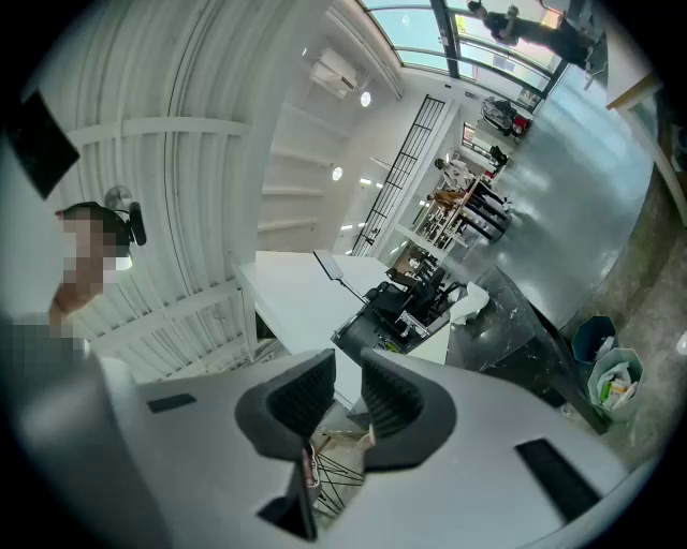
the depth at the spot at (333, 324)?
1973 millimeters

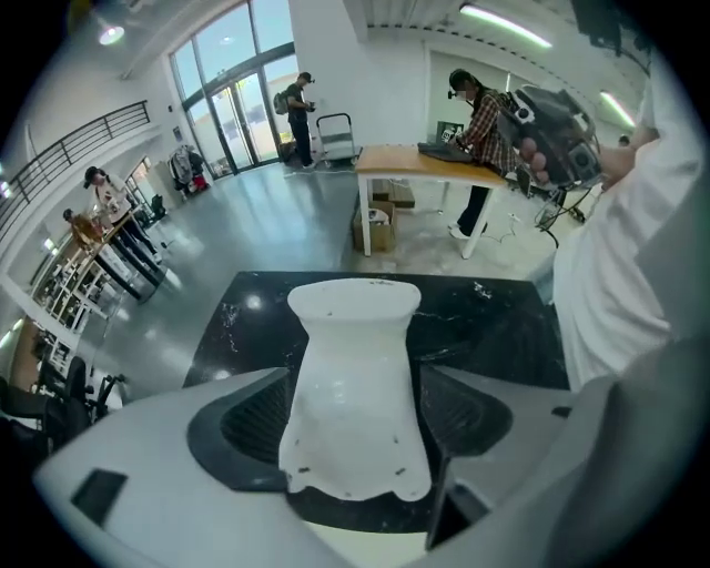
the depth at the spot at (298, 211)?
1648 millimeters

